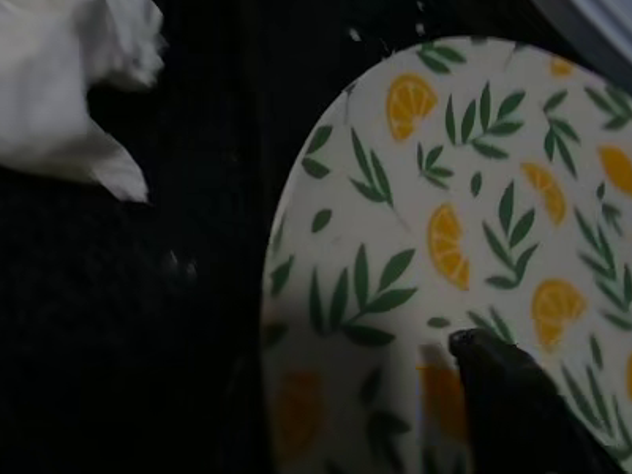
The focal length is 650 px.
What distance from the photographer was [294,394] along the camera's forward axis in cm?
10.6

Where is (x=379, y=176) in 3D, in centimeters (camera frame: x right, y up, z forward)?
(1.3, 1.3, 13.8)

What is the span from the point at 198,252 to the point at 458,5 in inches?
4.93

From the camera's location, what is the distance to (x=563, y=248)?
163mm

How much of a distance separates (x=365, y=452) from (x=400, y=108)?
0.259 feet

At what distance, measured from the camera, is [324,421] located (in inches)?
4.19

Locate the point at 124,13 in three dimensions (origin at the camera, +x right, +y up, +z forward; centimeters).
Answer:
(-3.4, 4.0, 11.5)

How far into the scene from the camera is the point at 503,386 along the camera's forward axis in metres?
0.091

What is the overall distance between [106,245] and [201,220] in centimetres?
2.0

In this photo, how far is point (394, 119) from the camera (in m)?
0.147

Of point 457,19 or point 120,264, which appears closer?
point 120,264

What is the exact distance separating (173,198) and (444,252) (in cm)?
5.9

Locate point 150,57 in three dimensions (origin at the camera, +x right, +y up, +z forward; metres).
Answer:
(-0.032, 0.034, 0.122)

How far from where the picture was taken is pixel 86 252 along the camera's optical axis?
0.381 ft

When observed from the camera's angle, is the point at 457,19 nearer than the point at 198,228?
No

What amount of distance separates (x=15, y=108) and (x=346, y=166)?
63 mm

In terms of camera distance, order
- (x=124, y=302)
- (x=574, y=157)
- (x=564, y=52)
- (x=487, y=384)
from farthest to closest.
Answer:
(x=564, y=52) > (x=574, y=157) > (x=124, y=302) > (x=487, y=384)

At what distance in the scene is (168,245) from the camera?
12.5 centimetres

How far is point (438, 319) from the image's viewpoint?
5.15 inches

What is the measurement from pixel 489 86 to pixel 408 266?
0.213 feet

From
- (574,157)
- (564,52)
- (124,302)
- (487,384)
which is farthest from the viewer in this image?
(564,52)

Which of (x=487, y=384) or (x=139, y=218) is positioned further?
(x=139, y=218)

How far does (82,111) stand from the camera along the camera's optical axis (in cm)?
10.6
